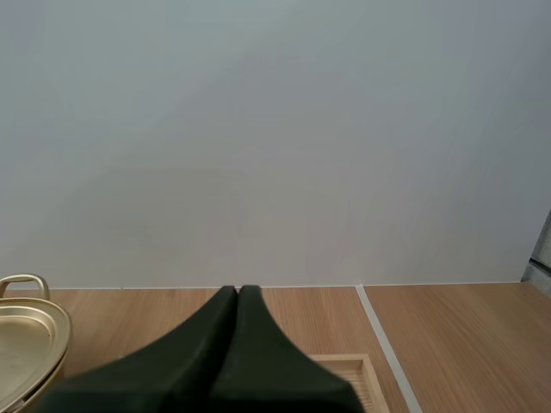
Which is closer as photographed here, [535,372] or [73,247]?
[535,372]

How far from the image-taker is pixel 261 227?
44.8 cm

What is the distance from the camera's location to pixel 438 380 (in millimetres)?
347

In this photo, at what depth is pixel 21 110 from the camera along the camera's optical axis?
1.215ft

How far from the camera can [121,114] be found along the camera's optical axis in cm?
37.6

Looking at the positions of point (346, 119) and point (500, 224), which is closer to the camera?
point (346, 119)

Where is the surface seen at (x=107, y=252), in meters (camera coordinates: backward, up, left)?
(-0.458, -0.059, 0.235)

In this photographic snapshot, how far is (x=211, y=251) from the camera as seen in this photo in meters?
0.463

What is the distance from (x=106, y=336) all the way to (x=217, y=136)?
0.882 ft

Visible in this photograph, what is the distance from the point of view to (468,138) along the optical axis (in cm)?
40.3

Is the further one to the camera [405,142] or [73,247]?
[73,247]

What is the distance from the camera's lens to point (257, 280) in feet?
1.598

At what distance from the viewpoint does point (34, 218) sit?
0.431 meters

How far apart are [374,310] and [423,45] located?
1.070 feet

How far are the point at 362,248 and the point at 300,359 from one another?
0.420 metres

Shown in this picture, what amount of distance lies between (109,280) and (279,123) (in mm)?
329

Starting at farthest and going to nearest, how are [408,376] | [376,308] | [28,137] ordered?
[376,308] → [28,137] → [408,376]

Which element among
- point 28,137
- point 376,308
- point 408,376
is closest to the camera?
point 408,376

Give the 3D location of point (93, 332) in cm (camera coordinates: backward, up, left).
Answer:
(-39.4, -14.6, 21.9)

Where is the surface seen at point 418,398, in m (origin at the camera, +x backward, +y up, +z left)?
(-0.327, -0.187, -0.140)

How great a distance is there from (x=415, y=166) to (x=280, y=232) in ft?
0.632

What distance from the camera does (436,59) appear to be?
1.185ft

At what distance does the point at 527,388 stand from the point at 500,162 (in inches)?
10.15
